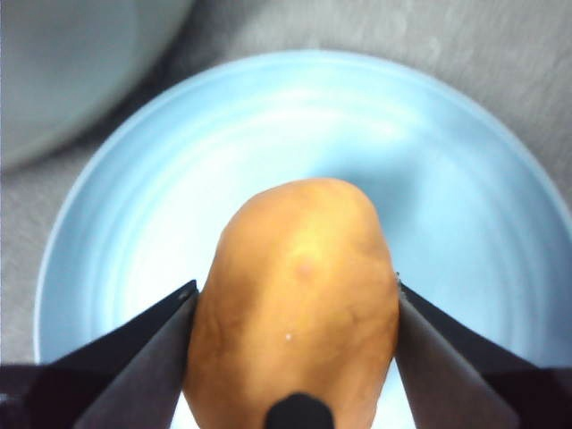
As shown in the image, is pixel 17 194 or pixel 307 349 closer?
pixel 307 349

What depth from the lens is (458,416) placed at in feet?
0.29

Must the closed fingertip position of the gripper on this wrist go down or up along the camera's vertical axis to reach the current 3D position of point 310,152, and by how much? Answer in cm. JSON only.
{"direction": "up", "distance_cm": 5.2}

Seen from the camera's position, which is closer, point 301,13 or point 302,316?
point 302,316

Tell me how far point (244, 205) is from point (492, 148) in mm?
100

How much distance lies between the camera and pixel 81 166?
0.19 metres

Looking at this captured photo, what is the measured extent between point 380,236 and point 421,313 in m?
0.02

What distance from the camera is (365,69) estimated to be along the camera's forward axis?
158 millimetres

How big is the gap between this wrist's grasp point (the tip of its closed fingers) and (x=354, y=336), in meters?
0.04

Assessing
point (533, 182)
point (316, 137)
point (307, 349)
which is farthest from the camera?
point (316, 137)

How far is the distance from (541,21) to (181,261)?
188 millimetres

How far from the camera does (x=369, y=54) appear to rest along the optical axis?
180 millimetres

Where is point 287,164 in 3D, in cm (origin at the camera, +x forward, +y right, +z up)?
(17.1, -0.3, 2.1)

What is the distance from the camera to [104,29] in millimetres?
168

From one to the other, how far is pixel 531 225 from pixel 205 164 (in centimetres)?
13.0

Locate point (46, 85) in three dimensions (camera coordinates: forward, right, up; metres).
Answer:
(0.170, -0.104, 0.054)

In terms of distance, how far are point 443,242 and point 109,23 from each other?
16.4cm

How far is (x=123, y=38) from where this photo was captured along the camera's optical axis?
15.7 cm

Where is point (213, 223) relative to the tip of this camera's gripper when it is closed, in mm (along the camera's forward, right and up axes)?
(38, -34, 21)

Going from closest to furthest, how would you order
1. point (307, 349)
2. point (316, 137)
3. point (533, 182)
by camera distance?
point (307, 349) < point (533, 182) < point (316, 137)

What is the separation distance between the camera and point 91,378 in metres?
0.07

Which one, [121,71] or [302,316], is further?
[121,71]

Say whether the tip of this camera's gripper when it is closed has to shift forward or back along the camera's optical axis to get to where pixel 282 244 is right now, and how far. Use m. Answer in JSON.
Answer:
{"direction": "back", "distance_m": 0.040}

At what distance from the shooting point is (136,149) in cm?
16.3

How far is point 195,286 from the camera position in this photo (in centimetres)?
12.4

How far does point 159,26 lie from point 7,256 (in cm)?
12.4

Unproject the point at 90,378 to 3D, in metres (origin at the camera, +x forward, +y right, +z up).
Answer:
(0.070, -0.035, -0.029)
